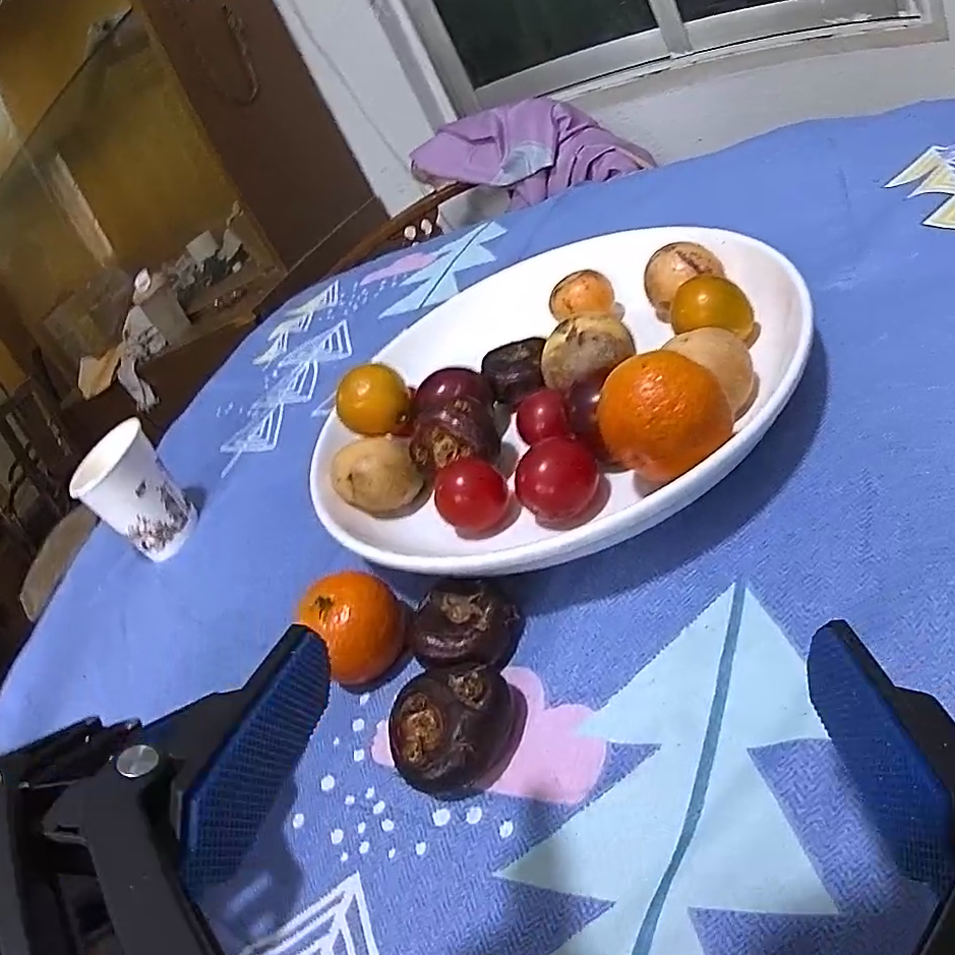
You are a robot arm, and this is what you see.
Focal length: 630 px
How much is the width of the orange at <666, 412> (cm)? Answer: 4.5 centimeters.
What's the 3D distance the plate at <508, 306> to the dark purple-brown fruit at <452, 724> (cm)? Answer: 27.4 centimeters.
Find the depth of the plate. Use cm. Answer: 38.9 centimeters.
